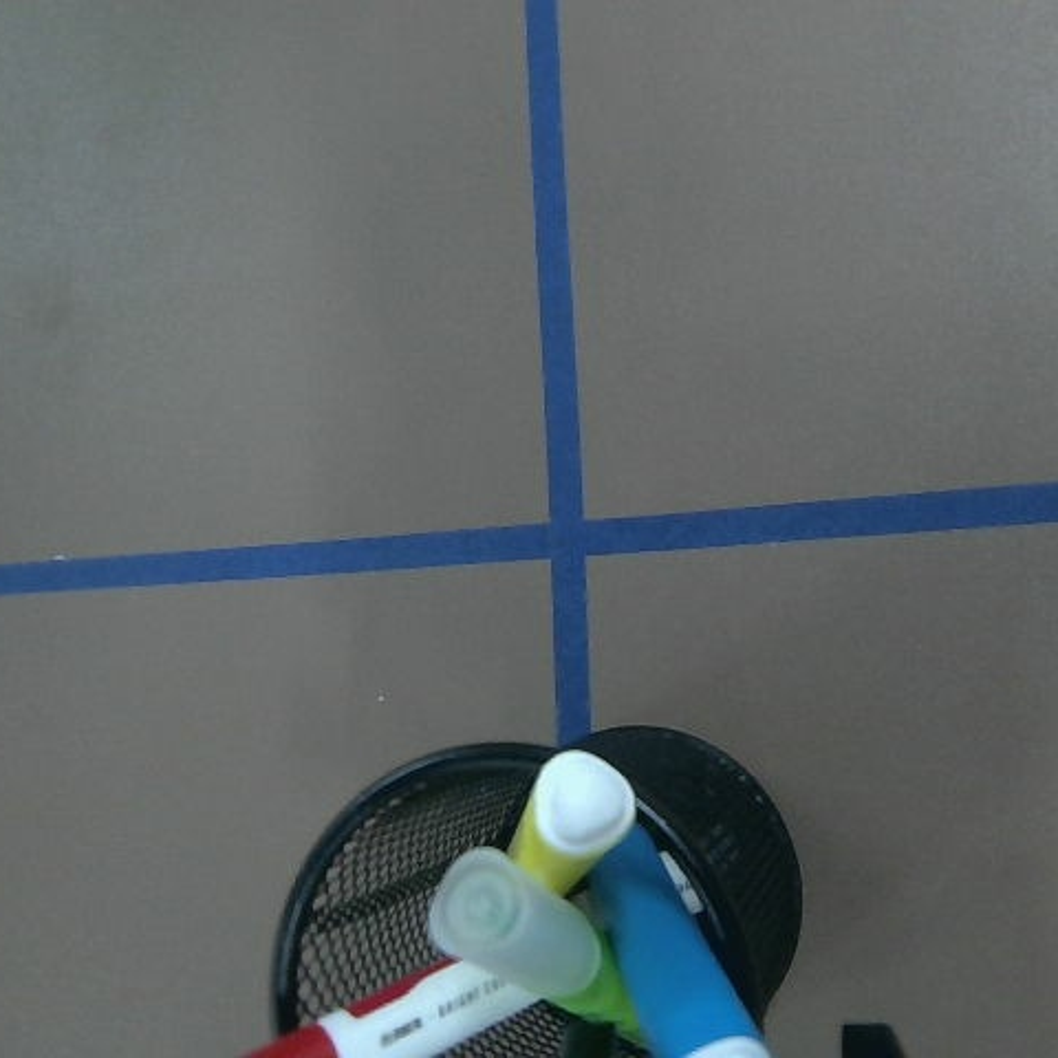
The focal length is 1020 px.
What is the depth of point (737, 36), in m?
0.285
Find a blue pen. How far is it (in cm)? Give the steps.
Position in the image: (691, 1012)
Endpoints: (627, 984), (704, 940)
Span in the image = sqrt((704 - 627)**2 + (984 - 940)**2) = 89 px
Physical span ~ 1.4 cm
Distance from the camera = focal length * physical span / span in the image = 1020 * 1.4 / 89 = 16.0 cm
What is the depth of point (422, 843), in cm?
22.1
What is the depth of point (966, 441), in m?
0.257
